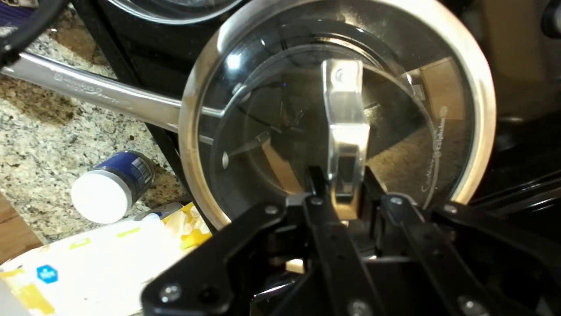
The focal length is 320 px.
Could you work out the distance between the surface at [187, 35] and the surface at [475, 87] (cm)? Around 27.2 cm, point to point.
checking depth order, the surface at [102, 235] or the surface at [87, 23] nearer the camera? The nearer one is the surface at [87, 23].
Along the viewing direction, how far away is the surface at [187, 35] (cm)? Approximately 33.3 cm.
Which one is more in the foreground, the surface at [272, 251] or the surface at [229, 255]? It's the surface at [229, 255].
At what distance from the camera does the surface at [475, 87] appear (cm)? Somewhere near 17.4 cm.
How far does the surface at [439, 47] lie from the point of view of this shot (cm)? Somewhere near 17.1 cm.
